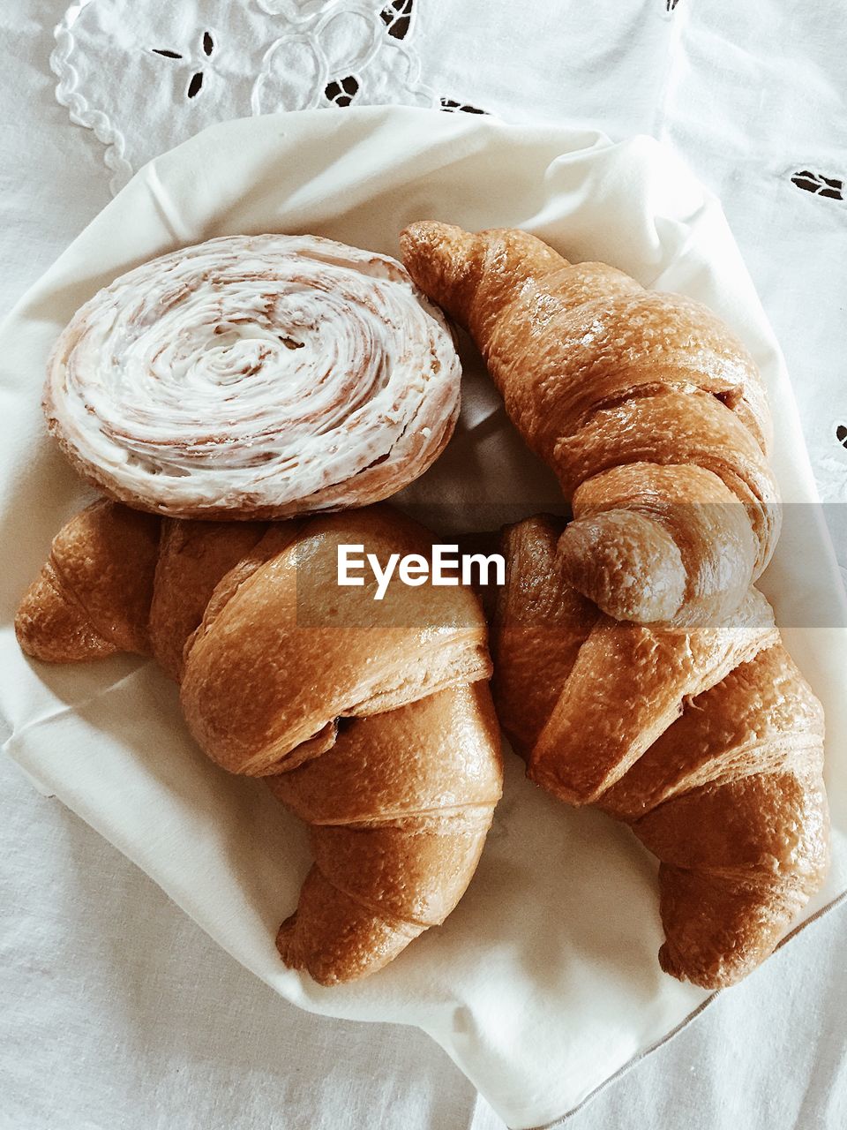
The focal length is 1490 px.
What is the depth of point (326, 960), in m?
0.371
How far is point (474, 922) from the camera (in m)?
0.390
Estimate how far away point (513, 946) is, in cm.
38.8
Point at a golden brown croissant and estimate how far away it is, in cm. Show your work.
Position in the image: (303, 698)
Endpoints: (108, 501), (470, 878)
Size in pixels = √((470 − 108)² + (878 − 501)²) = 523 px
Real size ≈ 12.8 cm
Depth = focal length × real size ÷ size in pixels = 1490 × 12.8 ÷ 523 = 36.5 cm
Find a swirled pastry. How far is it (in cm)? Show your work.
Position in the image: (254, 381)
Endpoints: (44, 395), (458, 367)
Size in pixels = √((458 − 44)² + (395 − 367)²) = 415 px
Real size ≈ 10.6 cm
Depth = focal length × real size ÷ size in pixels = 1490 × 10.6 ÷ 415 = 38.1 cm
